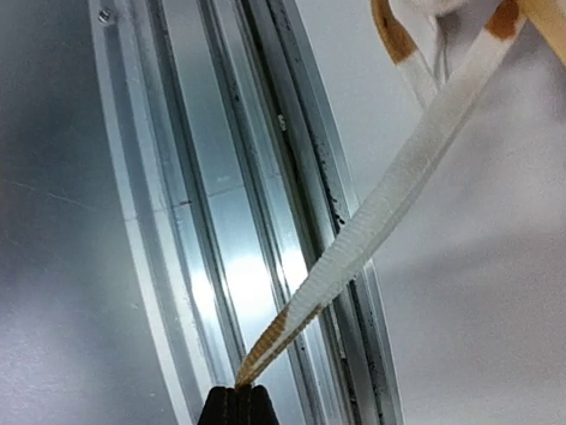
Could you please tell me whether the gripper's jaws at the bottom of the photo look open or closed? The gripper's jaws look closed, with the end of the strip at their tip.
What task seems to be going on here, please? Pulling a fabric strip
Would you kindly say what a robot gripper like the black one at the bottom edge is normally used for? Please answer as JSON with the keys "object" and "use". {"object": "robot gripper", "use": "grasping and holding things"}
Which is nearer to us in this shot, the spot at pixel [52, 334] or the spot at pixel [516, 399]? the spot at pixel [516, 399]
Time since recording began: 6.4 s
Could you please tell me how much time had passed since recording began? 6.4 seconds
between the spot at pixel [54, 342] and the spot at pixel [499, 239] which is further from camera the spot at pixel [54, 342]
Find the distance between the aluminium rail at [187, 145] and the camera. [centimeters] 20.1 centimetres
